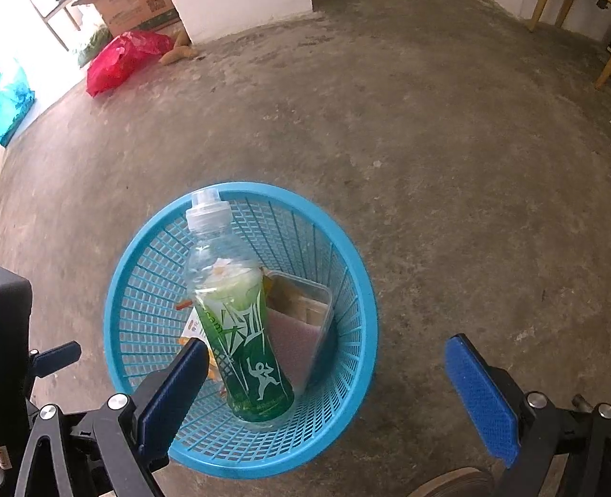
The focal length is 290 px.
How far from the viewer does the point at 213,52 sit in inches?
27.39

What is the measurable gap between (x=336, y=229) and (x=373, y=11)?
904 millimetres

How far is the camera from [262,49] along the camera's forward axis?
0.663 m

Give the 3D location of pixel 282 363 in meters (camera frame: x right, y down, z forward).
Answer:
(-0.026, 0.125, 0.299)

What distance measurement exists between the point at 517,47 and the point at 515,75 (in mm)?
224

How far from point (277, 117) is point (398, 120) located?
9.59 inches

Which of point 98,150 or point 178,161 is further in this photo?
point 98,150

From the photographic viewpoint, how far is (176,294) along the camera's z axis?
311mm

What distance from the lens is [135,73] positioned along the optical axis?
29.09 inches

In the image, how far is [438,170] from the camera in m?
0.469

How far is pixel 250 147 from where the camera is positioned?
53.8cm

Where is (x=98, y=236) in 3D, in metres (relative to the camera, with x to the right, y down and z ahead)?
(-0.472, -0.030, 0.539)

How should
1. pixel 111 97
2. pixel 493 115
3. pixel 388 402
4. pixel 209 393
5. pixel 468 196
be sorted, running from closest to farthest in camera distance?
pixel 209 393, pixel 388 402, pixel 468 196, pixel 493 115, pixel 111 97

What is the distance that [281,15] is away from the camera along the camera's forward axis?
697mm

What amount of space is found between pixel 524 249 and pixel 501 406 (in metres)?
0.470

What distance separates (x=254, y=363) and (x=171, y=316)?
0.440 ft

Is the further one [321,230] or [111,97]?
[111,97]

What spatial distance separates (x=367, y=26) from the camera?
65.1cm

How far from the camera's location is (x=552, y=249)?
389 mm

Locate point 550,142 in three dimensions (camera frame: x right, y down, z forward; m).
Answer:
(0.555, -0.254, 0.459)

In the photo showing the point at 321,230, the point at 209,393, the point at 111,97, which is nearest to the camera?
the point at 321,230

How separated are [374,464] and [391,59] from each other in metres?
0.830

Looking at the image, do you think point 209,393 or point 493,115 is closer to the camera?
point 209,393
